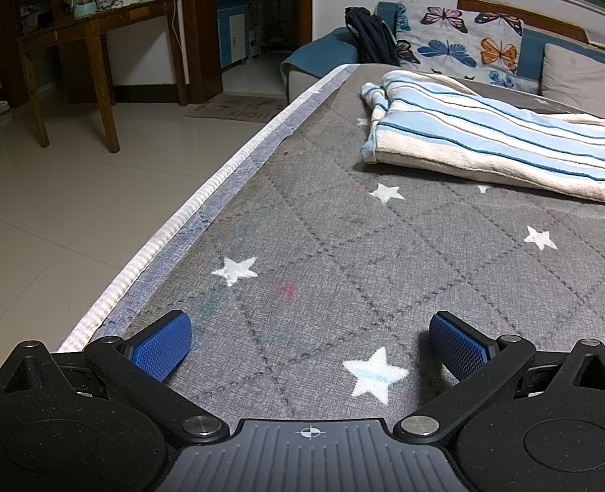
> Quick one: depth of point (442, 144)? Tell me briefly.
In camera coordinates, point (442, 144) has a depth of 0.25 metres.
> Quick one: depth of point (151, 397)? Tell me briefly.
In camera coordinates, point (151, 397) has a depth of 0.07 metres.
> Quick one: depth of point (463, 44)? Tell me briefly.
In camera coordinates, point (463, 44) has a depth of 1.38 metres.
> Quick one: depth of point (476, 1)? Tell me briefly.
In camera coordinates, point (476, 1) has a depth of 1.52 metres.
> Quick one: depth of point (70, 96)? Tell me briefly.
In camera coordinates, point (70, 96) has a depth of 2.51 metres.
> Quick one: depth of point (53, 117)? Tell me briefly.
In camera coordinates, point (53, 117) has a depth of 2.44 metres.
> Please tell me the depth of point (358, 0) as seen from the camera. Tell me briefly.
Point (358, 0) has a depth from the camera of 1.68 metres.
